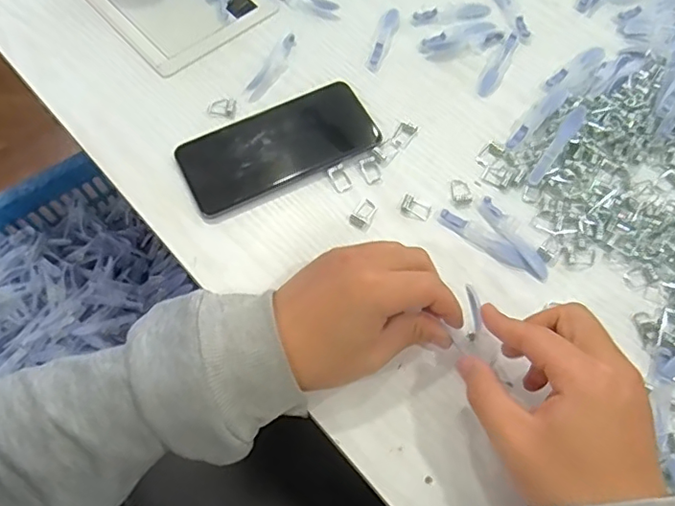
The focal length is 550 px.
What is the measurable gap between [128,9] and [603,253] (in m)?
0.49

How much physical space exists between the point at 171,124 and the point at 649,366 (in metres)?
0.42

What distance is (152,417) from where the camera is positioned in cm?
33.8

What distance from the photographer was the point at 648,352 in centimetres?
38.9

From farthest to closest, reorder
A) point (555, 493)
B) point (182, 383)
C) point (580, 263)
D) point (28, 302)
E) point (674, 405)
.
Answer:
1. point (28, 302)
2. point (580, 263)
3. point (674, 405)
4. point (182, 383)
5. point (555, 493)

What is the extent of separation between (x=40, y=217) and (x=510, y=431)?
2.666 feet

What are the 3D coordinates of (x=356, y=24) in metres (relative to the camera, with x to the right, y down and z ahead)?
(0.018, -0.219, 0.530)

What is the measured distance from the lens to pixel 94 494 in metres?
0.37

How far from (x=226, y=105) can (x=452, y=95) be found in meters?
0.20

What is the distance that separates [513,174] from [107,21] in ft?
1.34

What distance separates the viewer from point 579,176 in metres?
0.45

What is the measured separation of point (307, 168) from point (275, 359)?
18.1 cm

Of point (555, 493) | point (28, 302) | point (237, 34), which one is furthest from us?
point (28, 302)

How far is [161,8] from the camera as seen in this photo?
0.55m

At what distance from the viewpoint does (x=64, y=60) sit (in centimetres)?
52.4

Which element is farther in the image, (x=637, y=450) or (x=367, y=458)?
(x=367, y=458)

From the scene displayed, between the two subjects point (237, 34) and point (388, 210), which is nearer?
point (388, 210)

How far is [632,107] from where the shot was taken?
46.7 centimetres

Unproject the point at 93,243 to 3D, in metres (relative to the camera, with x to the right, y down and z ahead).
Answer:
(-0.364, -0.014, 0.843)

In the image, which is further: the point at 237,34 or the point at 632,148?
the point at 237,34

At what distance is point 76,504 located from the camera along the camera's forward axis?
14.29 inches

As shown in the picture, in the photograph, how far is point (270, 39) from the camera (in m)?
0.52

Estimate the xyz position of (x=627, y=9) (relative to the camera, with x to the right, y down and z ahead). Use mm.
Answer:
(283, -238, 529)
